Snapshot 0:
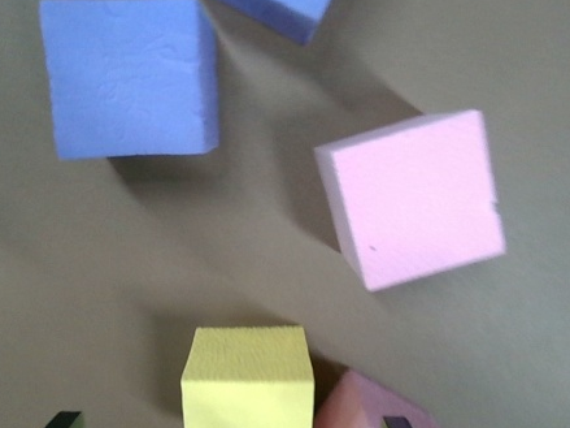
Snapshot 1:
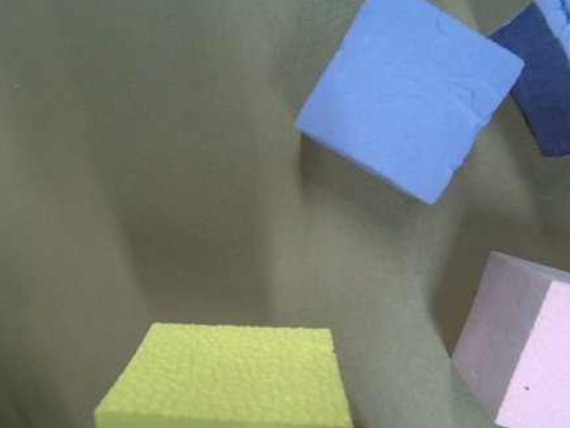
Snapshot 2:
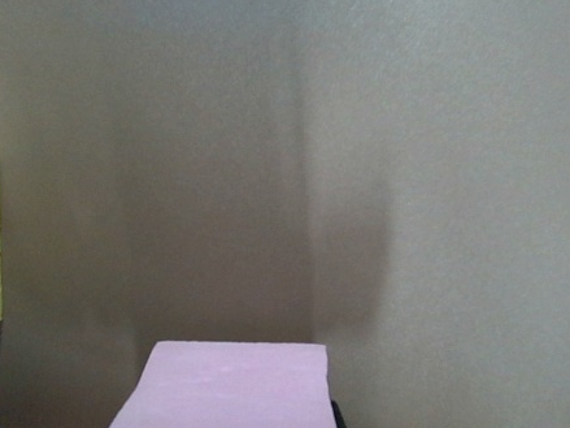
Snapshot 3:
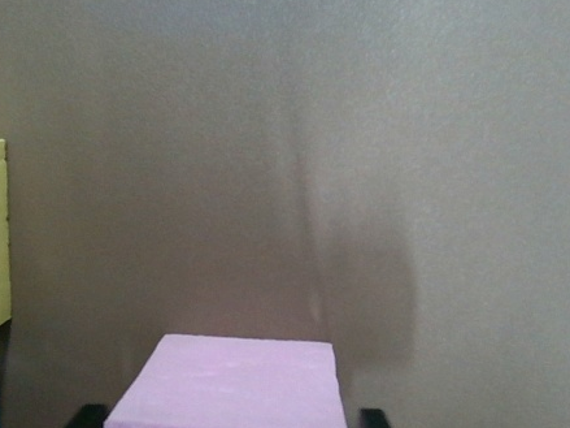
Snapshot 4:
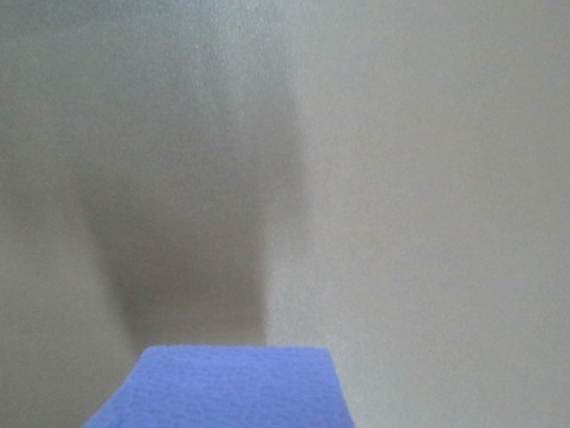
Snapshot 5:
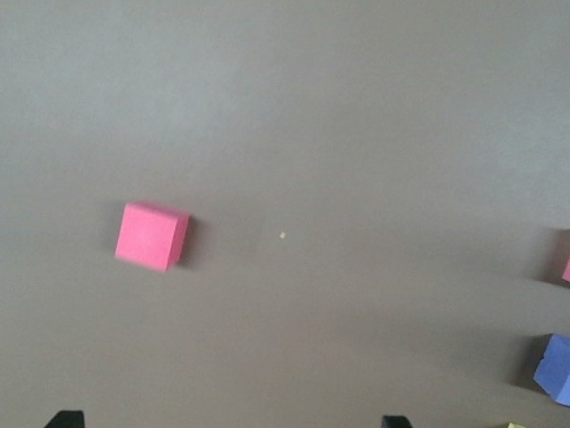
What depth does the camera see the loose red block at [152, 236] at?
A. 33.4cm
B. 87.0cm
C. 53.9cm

C

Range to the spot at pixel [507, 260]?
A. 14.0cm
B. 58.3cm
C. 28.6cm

B

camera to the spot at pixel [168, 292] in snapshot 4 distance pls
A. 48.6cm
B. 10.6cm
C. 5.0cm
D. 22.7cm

D

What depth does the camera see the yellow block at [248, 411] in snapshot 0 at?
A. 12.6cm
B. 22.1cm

B

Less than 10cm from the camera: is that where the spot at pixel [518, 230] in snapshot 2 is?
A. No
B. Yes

A

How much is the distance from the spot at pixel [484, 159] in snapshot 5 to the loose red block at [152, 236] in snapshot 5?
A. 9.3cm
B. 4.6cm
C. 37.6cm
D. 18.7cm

C

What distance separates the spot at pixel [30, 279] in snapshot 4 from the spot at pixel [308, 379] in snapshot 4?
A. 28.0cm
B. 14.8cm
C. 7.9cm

B

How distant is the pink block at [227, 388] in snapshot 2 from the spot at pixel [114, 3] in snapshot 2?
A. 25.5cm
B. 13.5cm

B

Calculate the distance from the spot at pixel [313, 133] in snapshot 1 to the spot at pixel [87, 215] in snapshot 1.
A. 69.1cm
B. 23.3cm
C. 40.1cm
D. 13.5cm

D

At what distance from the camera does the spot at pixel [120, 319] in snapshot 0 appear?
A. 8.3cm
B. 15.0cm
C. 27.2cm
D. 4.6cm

C

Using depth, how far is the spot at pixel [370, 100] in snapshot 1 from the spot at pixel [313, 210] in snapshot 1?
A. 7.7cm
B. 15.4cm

A

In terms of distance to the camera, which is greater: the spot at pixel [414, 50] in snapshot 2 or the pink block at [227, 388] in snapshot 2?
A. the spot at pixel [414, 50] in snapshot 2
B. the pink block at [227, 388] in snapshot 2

A

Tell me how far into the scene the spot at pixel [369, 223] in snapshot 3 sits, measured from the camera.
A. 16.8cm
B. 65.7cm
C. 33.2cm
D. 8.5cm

A

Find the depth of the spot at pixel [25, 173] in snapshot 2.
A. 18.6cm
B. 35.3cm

A

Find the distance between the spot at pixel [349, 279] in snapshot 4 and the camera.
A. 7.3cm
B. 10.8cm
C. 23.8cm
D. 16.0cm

C

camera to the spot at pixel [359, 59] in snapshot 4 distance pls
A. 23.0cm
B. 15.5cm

A

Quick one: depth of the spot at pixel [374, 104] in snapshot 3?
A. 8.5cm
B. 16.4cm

B

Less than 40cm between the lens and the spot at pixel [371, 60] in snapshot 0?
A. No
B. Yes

B

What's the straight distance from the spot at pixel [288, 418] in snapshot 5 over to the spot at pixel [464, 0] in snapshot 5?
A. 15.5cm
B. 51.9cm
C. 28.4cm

B

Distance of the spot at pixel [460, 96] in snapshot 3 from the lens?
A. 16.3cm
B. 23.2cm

A

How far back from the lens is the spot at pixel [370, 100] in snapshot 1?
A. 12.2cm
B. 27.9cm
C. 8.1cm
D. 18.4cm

D

